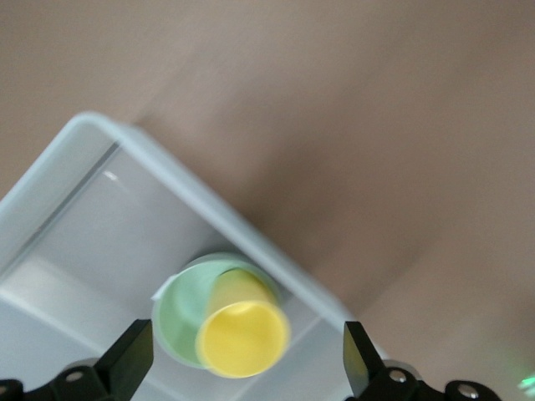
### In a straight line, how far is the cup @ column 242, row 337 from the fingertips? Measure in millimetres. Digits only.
150

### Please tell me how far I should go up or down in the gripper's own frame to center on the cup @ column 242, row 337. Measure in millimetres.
down: 74

